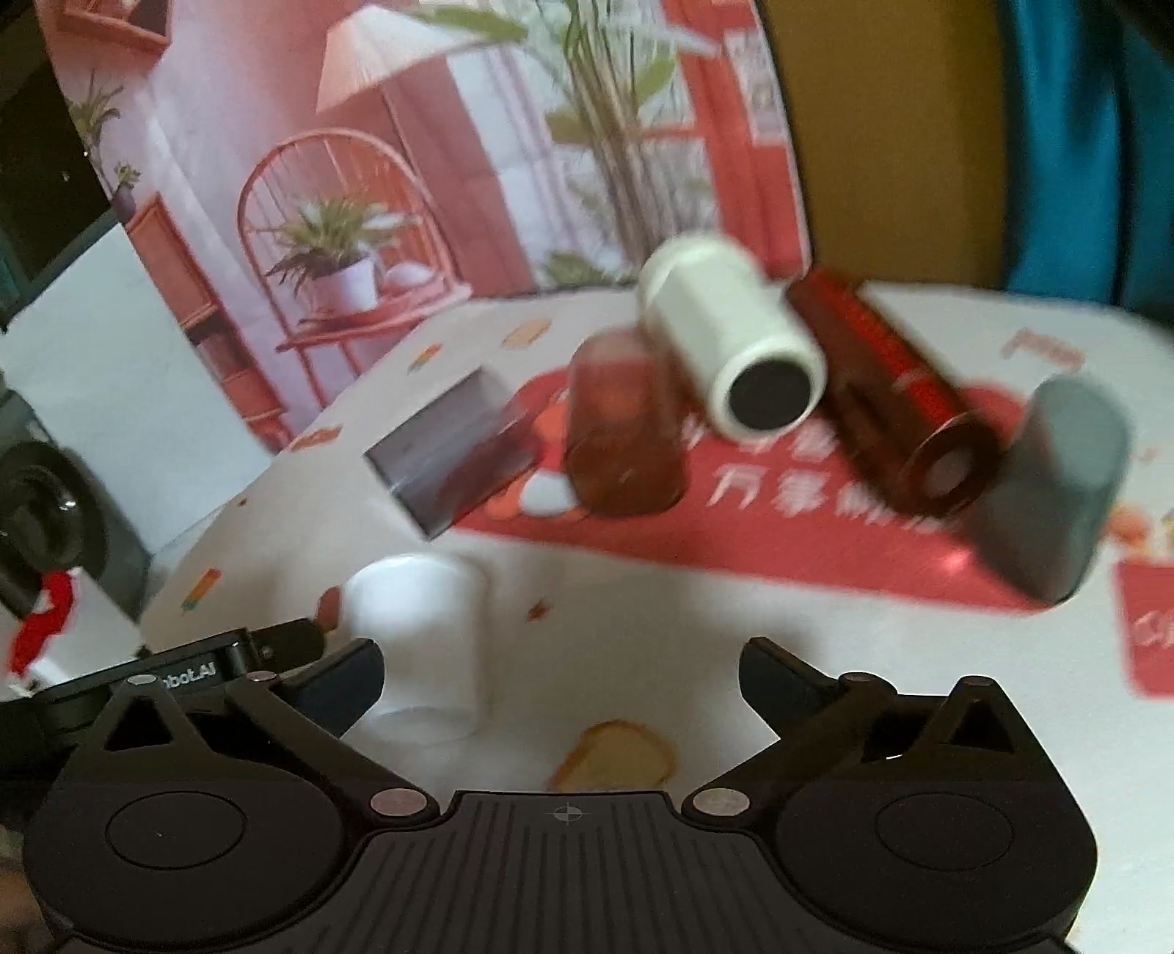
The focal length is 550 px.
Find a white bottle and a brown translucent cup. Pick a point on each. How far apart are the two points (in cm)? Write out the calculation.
White bottle: pixel (752, 359), depth ≈ 26.5 cm
Brown translucent cup: pixel (625, 465), depth ≈ 27.2 cm
Difference in the image plane ≈ 8.7 cm
Depth difference = 27.2 − 26.5 = 0.7 cm
Distance = √(difference in the image plane² + depth difference²) = √(8.7² + 0.7²) = 8.7 cm
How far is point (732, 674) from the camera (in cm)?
21.7
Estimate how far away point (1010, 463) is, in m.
0.18
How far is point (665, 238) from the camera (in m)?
0.66
